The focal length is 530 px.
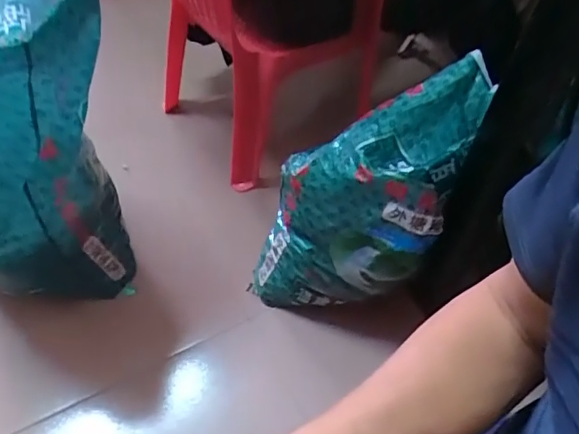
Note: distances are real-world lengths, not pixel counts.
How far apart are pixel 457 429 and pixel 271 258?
2.090ft

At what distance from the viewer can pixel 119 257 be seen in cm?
101.1

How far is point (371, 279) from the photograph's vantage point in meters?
0.840

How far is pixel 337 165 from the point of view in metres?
0.799

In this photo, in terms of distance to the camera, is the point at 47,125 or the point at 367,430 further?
the point at 47,125

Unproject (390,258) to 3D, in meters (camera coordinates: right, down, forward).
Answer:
(0.155, 0.064, 0.806)

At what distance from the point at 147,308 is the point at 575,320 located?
93.4 centimetres

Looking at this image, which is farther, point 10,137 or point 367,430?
point 10,137

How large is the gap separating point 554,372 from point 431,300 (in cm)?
70.4

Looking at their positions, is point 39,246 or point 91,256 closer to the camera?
point 39,246

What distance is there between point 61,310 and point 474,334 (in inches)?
34.45

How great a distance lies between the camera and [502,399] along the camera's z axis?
0.368m

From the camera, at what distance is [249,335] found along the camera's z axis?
3.201ft

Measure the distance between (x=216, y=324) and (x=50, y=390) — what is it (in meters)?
0.450

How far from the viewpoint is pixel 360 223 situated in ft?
2.656

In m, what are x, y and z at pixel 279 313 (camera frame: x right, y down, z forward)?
(-0.018, 0.180, 0.982)

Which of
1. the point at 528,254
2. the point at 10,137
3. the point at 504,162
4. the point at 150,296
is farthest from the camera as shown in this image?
the point at 150,296

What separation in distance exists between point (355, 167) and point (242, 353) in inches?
16.98

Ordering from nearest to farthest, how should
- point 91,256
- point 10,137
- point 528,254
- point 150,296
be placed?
point 528,254
point 10,137
point 91,256
point 150,296

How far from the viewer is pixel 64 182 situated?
806 millimetres

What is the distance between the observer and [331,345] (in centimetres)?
101.6

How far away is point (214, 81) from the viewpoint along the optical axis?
136.3cm

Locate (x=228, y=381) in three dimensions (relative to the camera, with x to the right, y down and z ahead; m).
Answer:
(-0.116, 0.314, 1.002)
